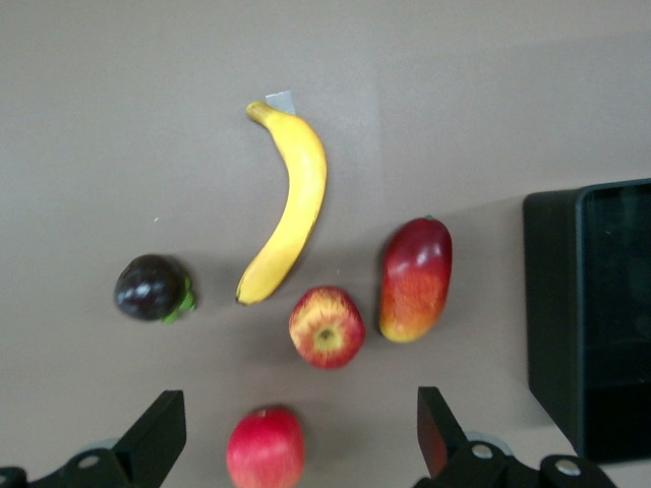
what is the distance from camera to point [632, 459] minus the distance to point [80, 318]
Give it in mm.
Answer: -62 millimetres
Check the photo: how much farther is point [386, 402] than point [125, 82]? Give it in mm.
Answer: 61 millimetres
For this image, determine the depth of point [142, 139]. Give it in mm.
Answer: 372 millimetres
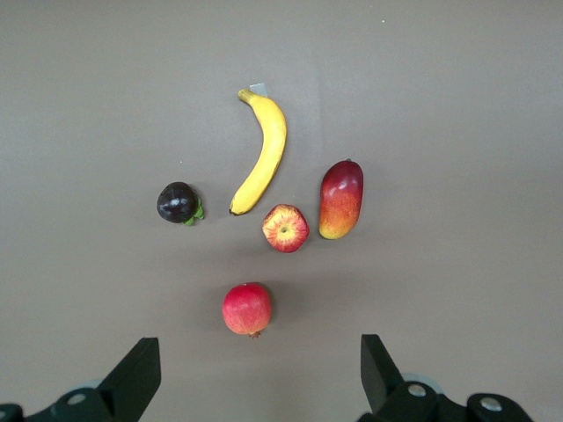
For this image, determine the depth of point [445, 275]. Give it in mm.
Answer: 566 millimetres
